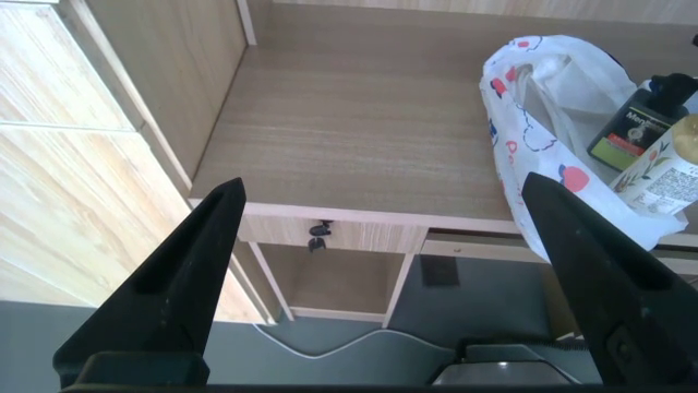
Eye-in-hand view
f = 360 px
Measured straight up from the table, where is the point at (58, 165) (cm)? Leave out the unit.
4.5
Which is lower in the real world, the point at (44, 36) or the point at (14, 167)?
point at (14, 167)
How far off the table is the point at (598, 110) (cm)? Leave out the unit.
2.7
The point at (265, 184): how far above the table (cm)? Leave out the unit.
0.0
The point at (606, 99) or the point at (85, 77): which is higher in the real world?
point at (85, 77)
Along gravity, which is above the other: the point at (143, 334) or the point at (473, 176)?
point at (143, 334)
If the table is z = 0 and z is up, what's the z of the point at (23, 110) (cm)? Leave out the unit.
13.0
